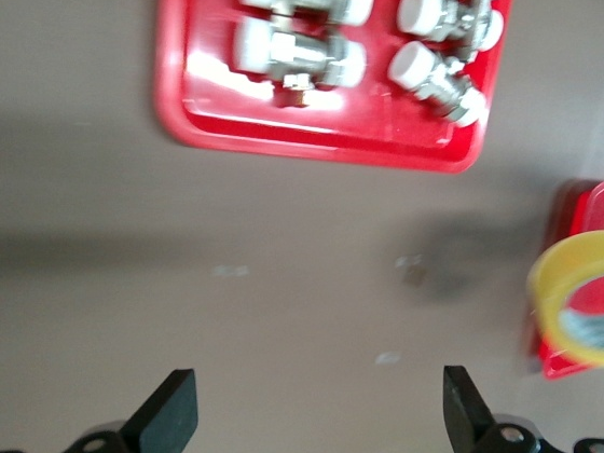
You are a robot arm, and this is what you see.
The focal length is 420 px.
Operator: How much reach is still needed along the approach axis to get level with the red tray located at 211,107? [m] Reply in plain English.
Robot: The axial distance from the jaws to the red tray located at 211,107 is 0.203 m.
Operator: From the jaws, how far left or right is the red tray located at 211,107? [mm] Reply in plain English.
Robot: The side offset from the fingertips to the red tray located at 211,107 works out to 106 mm to the left.
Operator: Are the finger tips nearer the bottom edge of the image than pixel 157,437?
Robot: No.
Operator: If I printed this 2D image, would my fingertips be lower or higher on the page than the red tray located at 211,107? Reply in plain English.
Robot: The fingertips are lower in the 2D image.
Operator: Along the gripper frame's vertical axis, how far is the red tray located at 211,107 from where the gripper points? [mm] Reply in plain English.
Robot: The TCP, moving up or down in the gripper's own frame to center on the red tray located at 211,107, needs to go 138 mm up.
